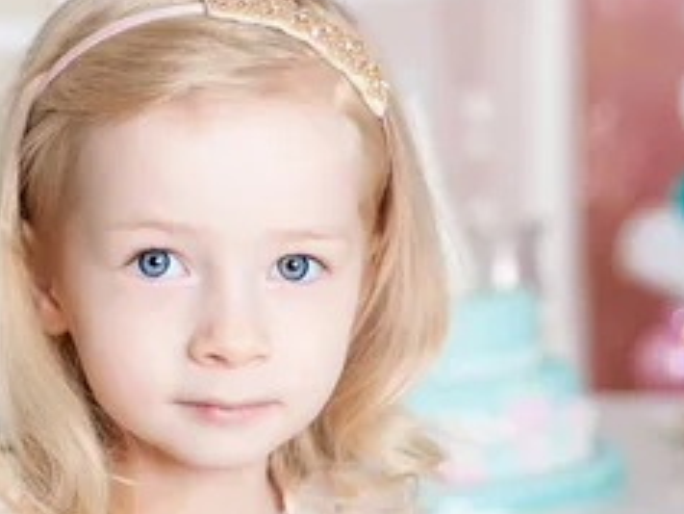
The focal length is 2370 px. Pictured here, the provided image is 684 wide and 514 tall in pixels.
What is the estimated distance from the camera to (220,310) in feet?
4.54

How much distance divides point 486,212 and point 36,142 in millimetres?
2577

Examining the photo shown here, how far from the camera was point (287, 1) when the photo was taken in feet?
4.82

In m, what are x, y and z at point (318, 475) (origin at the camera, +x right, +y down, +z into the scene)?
(-0.02, 0.15, 1.62)

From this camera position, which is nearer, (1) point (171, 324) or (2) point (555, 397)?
(1) point (171, 324)

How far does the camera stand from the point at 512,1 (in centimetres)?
399

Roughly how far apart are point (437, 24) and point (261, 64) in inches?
100

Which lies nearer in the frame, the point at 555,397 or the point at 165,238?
the point at 165,238

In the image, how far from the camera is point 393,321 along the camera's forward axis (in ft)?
5.18

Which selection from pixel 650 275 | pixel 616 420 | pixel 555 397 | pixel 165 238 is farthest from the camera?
pixel 650 275

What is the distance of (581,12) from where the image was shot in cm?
445

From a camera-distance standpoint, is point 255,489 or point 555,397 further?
point 555,397

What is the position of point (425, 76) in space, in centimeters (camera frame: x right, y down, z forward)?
(14, -30, 395)

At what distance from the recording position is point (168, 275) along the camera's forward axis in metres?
1.40

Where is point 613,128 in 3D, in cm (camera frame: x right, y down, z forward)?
(51, -24, 444)

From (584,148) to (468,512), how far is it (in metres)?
2.27

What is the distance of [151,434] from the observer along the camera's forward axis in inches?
56.7

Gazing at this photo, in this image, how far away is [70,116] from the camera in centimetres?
143

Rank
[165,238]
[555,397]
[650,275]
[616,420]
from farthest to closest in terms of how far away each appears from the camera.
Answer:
1. [650,275]
2. [616,420]
3. [555,397]
4. [165,238]

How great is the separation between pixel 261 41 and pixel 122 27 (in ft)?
0.28

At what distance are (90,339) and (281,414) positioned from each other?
4.9 inches

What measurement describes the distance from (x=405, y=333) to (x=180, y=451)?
211mm

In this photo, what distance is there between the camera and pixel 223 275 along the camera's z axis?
1383 millimetres
